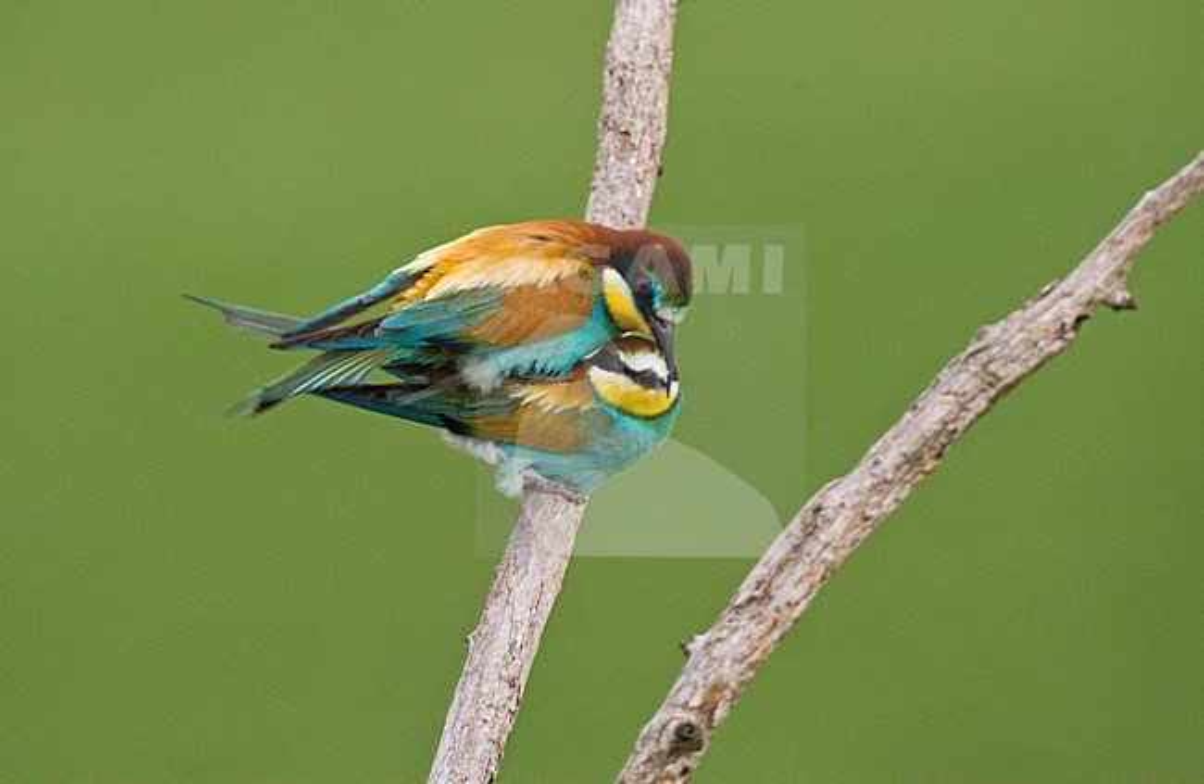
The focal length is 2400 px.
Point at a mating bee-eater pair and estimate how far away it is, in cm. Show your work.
Pixel: (508, 347)
Endpoints: (197, 299), (671, 343)
Size in pixels = √((671 − 197)² + (343 − 299)²) = 476 px
Real size ≈ 22.0 cm
Depth = focal length × real size / size in pixels = 2400 × 22.0 / 476 = 110.9 cm
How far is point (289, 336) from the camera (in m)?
1.079
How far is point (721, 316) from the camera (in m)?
1.152
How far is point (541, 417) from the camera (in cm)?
112.3
